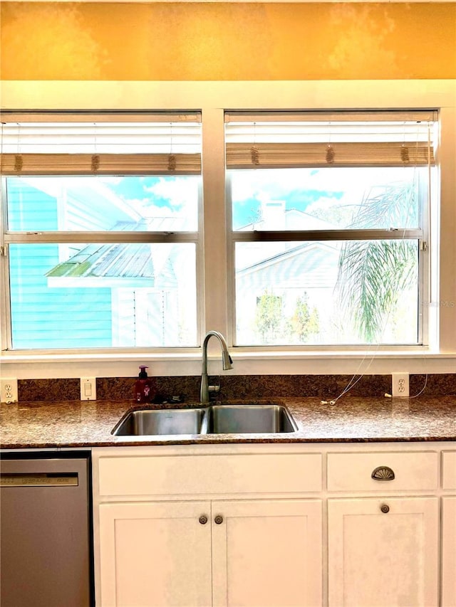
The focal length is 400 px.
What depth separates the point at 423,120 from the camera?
2.07 m

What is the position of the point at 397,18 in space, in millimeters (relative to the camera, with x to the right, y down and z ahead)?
(860, -1442, 2031)

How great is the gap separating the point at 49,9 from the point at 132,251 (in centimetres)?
126

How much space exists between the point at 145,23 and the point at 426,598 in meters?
2.83

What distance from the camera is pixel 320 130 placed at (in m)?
2.10

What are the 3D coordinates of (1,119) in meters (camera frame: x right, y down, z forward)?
(-1.16, -0.94, 2.05)

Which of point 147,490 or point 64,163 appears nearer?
point 147,490

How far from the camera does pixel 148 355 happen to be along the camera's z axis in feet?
6.87

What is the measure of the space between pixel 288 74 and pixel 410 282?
4.09ft

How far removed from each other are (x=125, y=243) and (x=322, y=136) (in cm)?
118

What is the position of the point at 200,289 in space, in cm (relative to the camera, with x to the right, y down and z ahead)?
(-15, -7, 214)

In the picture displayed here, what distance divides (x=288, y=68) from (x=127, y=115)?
853 mm

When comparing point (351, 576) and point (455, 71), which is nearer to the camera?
point (351, 576)

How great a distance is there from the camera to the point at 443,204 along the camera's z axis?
2.06m

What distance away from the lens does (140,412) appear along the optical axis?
192cm

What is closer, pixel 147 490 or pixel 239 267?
pixel 147 490

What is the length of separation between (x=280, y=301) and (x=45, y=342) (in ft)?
4.19

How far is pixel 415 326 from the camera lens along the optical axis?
2.16 metres

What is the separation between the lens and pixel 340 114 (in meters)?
2.07

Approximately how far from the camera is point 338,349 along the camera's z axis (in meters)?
2.15

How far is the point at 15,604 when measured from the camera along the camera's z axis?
4.94ft
